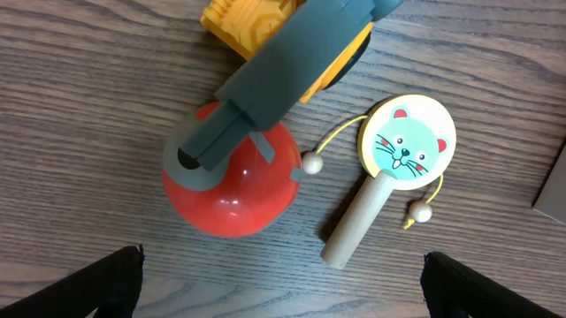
Turn the image upside down: which of the vehicle @ 253,25 or the red ball @ 232,180 would now appear higher?
the red ball
By the rule that equal-sized things look smaller with distance, which of two equal-sized objects at these positions would seem largest, the vehicle @ 253,25 or the rattle @ 402,145?
the vehicle
If this were one lens of a stereo pair, which would show the smaller disparity between left and right images: the red ball @ 232,180 or the rattle @ 402,145?
the rattle
If the gripper's lateral error is its position minus the rattle @ 402,145's, with rightward positive in the camera view, is that error negative or positive?
negative
After a vertical flip (top swapped with bottom), which half of the image would the rattle @ 402,145 be in, right or left?
right
